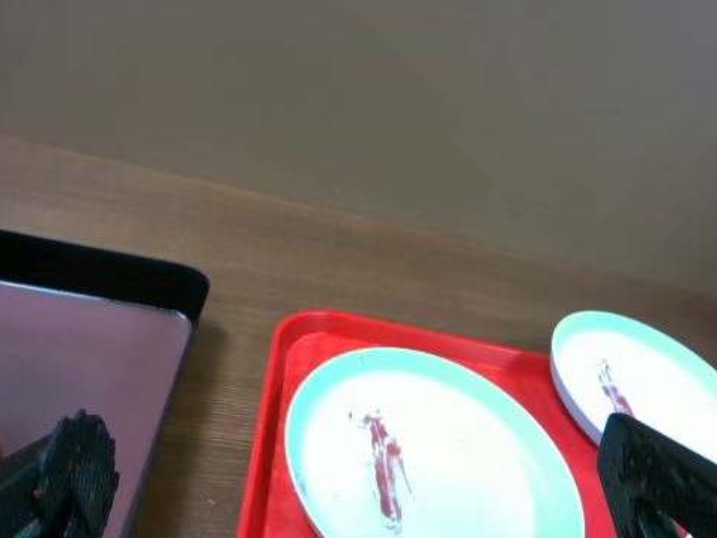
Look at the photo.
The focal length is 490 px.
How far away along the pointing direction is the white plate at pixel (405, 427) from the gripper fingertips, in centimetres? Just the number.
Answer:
17.9
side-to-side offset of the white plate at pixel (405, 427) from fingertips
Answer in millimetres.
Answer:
33 right
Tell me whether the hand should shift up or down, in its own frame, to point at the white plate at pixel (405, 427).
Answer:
down
